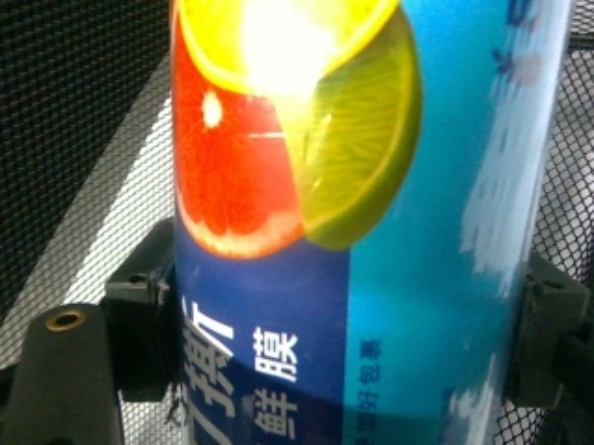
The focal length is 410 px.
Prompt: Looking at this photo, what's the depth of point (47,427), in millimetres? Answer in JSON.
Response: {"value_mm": 45}

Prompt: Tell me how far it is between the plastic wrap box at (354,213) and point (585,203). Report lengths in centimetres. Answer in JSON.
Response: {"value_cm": 15.6}

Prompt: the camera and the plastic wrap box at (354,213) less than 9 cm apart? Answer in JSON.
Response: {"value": true}

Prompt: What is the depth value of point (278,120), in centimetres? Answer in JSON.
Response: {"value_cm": 4.6}

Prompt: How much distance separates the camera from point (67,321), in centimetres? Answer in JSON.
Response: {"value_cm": 6.6}

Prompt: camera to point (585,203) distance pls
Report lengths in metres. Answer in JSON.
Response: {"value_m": 0.162}

